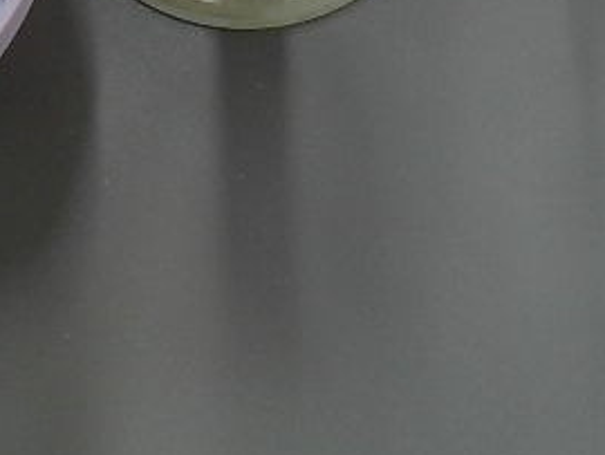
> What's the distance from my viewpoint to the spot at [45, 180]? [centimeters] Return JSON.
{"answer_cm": 36.6}
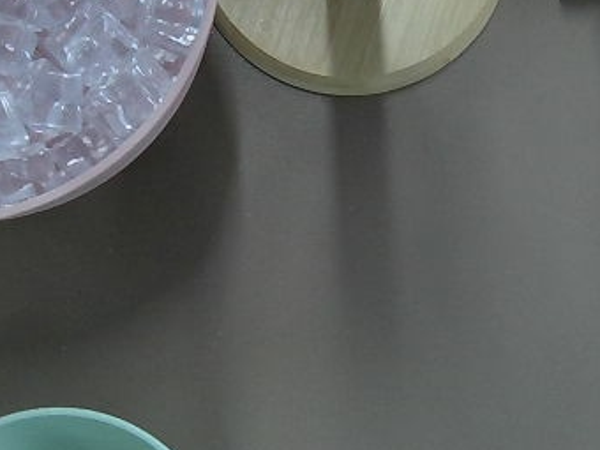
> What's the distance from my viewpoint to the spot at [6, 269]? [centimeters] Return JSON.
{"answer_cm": 37.8}
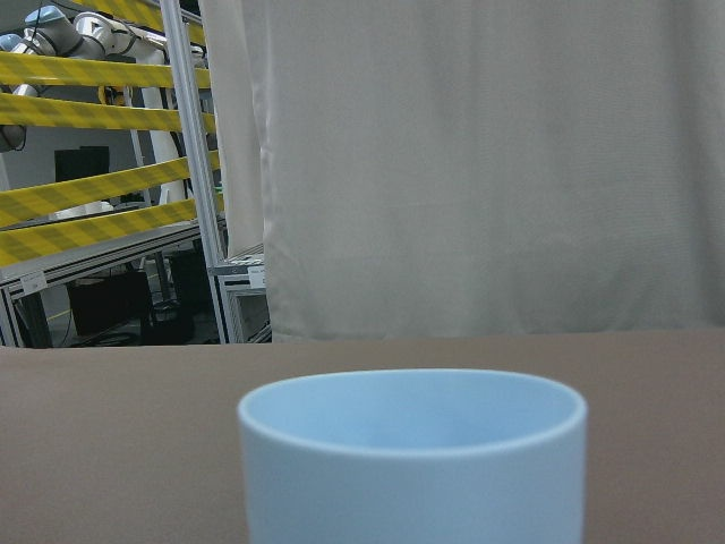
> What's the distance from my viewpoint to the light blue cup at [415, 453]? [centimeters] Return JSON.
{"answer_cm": 13.7}
